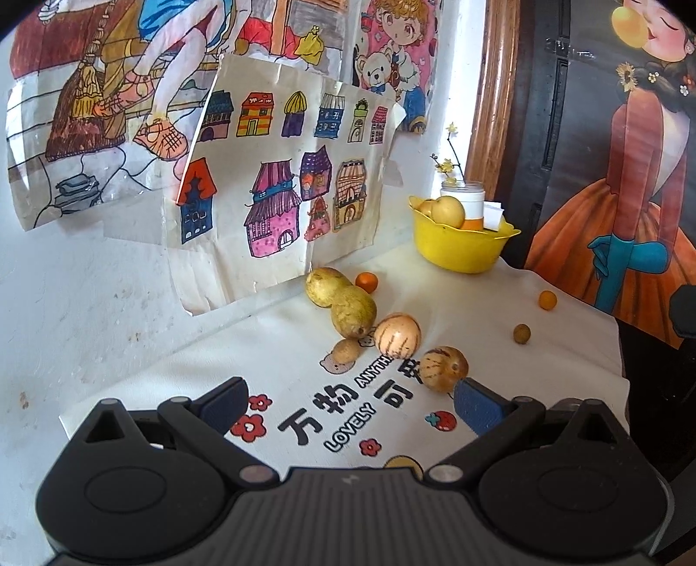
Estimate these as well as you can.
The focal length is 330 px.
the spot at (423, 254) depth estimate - 23 in
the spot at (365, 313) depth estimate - 14 in
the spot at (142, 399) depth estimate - 10 in
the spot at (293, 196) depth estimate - 14 in
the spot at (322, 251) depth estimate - 17 in
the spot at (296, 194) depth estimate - 14 in
